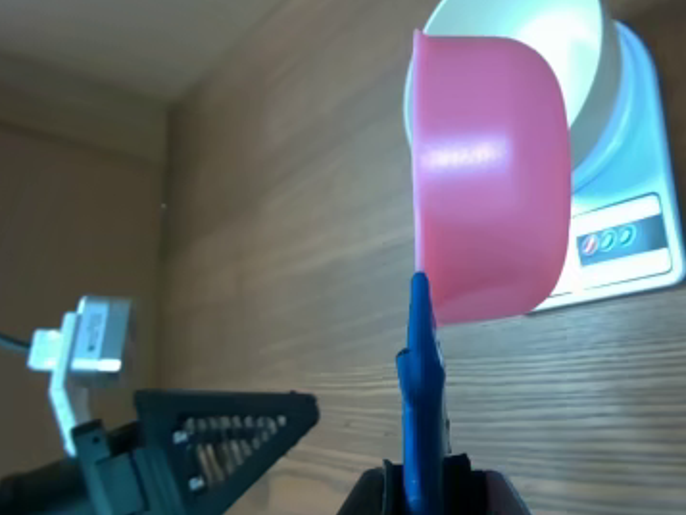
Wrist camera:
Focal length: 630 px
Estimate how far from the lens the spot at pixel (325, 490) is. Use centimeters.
It's 66.2 cm away.
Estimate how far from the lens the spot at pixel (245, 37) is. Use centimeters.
It's 94.4 cm away.
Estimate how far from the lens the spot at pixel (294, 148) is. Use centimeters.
It's 79.5 cm away.
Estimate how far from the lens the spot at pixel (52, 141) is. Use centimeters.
It's 102.3 cm away.
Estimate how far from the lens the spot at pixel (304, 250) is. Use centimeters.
It's 75.0 cm away.
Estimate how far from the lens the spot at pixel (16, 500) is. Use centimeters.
It's 29.3 cm away.
